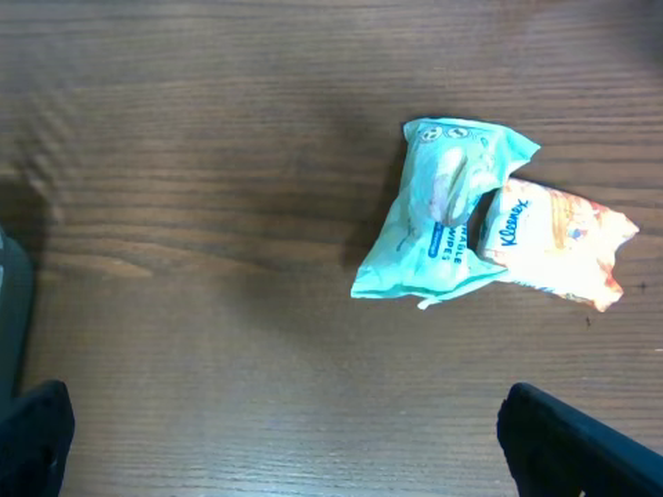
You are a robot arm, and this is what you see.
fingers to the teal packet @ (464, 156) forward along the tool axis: 17 centimeters
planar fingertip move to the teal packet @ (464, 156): right by 10 centimeters, up by 1 centimeter
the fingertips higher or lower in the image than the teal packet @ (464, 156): lower
